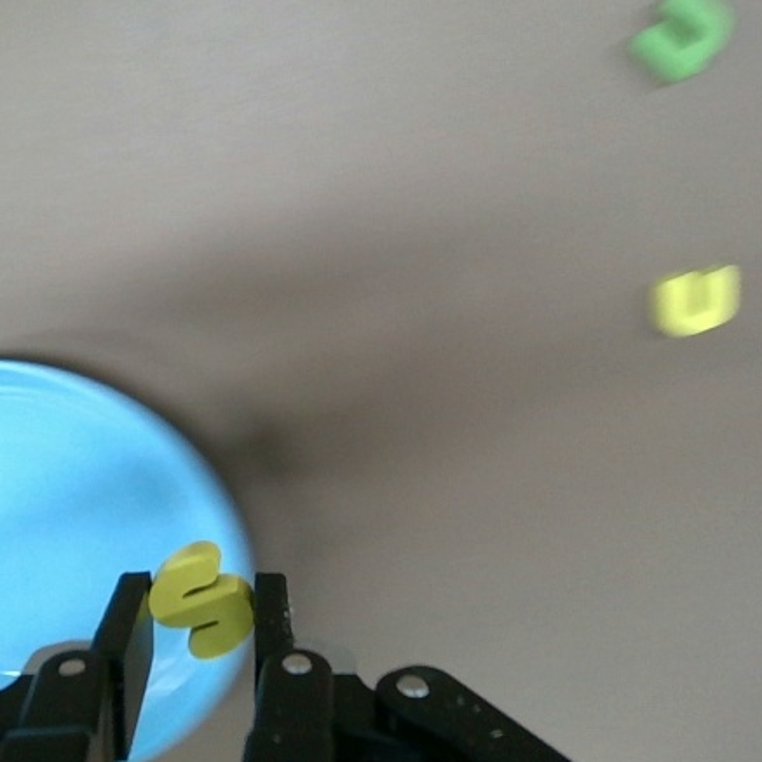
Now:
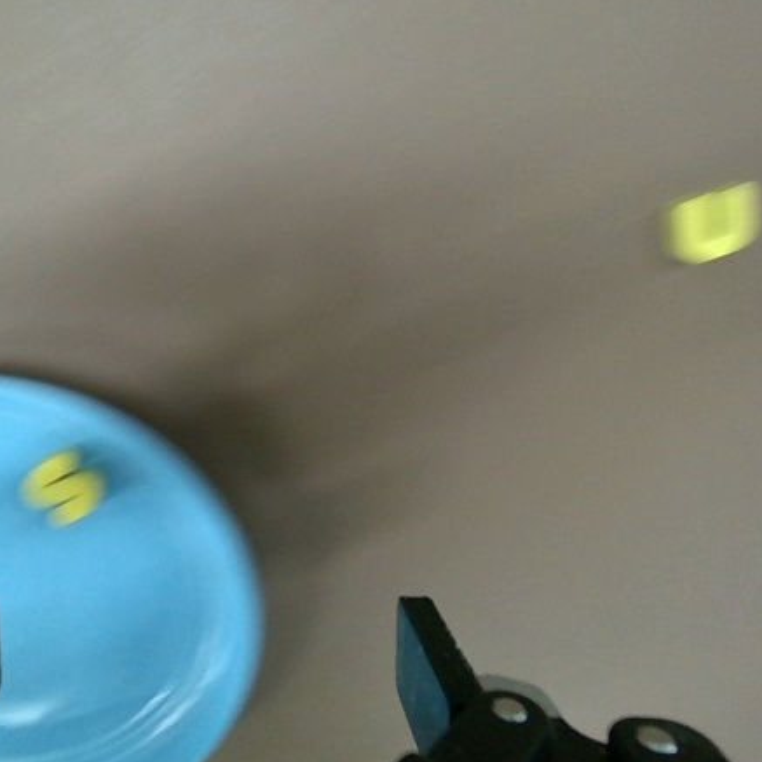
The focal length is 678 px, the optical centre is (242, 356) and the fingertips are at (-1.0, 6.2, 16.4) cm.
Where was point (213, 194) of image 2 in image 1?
[249, 232]
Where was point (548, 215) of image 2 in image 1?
[545, 279]
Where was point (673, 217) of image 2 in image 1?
[660, 292]
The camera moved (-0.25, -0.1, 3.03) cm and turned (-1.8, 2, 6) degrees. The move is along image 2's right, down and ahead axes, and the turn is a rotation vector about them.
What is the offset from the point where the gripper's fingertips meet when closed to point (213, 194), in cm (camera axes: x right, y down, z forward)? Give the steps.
Match in image 1: (249, 232)
Lens distortion: small
Without the rotation = (249, 232) rotated by (1.8, -2, -6) degrees = (211, 211)
Parallax in y = 211 - 194 = 17 px
Pixels from centre = 211 - 356 = -145 px
Depth = (focal length * move down - pixels from centre * move ahead) / parallax = (678 * (-0.1) - (-145) * 3.03) / 17 = (-67.8 - (-439.35)) / 17 = 371.55 / 17 = 21.9 cm
Right of the camera = (x - centre x) * depth / focal length = (213 - 242) * 21.9 / 678 = -0.9 cm
Down from the camera = (y - centre y) * depth / focal length = (194 - 356) * 21.9 / 678 = -5.2 cm
From the fingertips = (right, down, depth) - fingertips = (-0.9, -5.2, 21.9) - (-1.0, 6.2, 16.4) = (0.1, -11.4, 5.5) cm
Between the fingers? no
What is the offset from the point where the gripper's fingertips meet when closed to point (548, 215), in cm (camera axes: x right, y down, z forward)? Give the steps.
Match in image 1: (545, 279)
Lens distortion: small
Without the rotation = (545, 279) rotated by (1.8, -2, -6) degrees = (508, 229)
Parallax in x = 508 - 548 = -40 px
Pixels from centre = 508 - 242 = 266 px
Depth = (focal length * move right - pixels from centre * move ahead) / parallax = (678 * (-0.25) - 266 * 3.03) / (-40) = (-169.5 - 805.98) / (-40) = -975.48 / (-40) = 24.4 cm
Right of the camera = (x - centre x) * depth / focal length = (548 - 242) * 24.4 / 678 = 11.0 cm
Down from the camera = (y - centre y) * depth / focal length = (215 - 356) * 24.4 / 678 = -5.1 cm
From the fingertips = (right, down, depth) - fingertips = (11.0, -5.1, 24.4) - (-1.0, 6.2, 16.4) = (12.0, -11.3, 8.0) cm
Between the fingers? no
